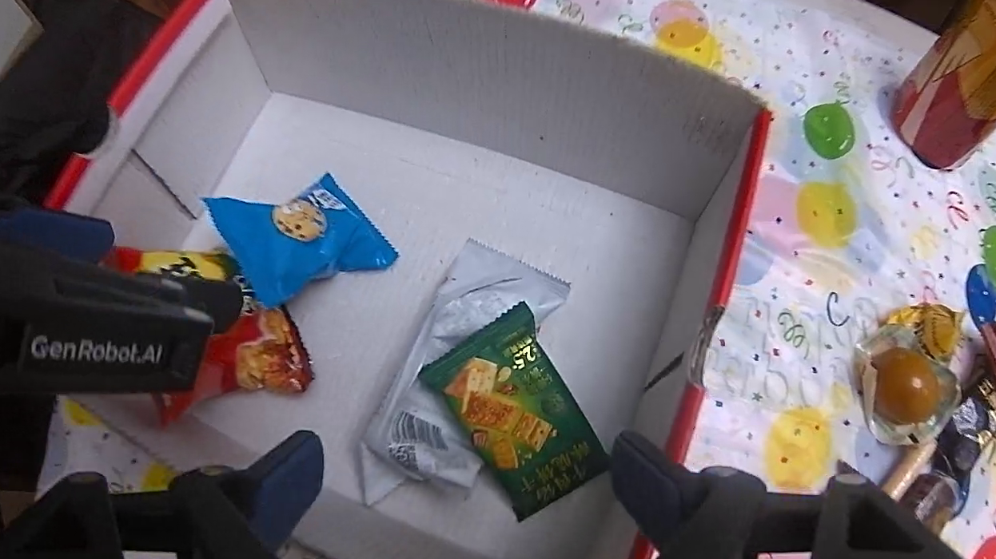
**How wide must the gripper open to fit around the green cracker packet near (497, 382)?**
roughly 48 mm

**Based on this photo, what's the distance between the brown egg near (906, 396) and the green cracker packet near (497, 382)?**
I get 217 mm.

**What depth would a depth sensor at the camera report for the green cracker packet near (497, 382)?**
Depth: 253 mm.

